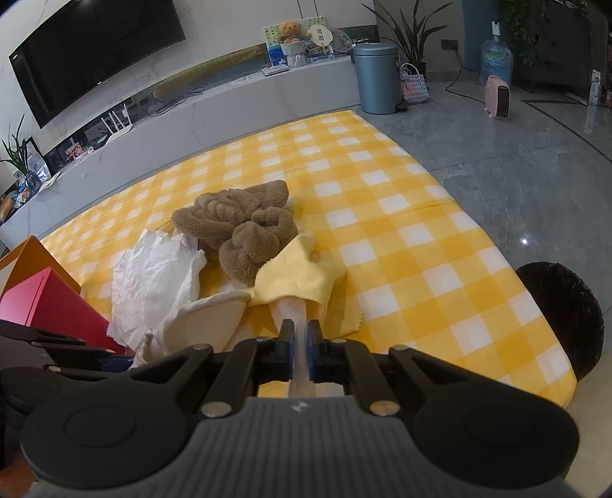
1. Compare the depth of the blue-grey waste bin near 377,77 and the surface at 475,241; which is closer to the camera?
The surface at 475,241 is closer.
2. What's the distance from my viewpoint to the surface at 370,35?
It's 141.0 centimetres away.
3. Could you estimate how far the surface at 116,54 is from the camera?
Looks like 108.0 centimetres.
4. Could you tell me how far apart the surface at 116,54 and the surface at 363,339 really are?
Around 189.4 centimetres.
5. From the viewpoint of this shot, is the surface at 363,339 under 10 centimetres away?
Nope.
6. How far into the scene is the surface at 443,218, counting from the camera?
The depth is 26.6 centimetres.
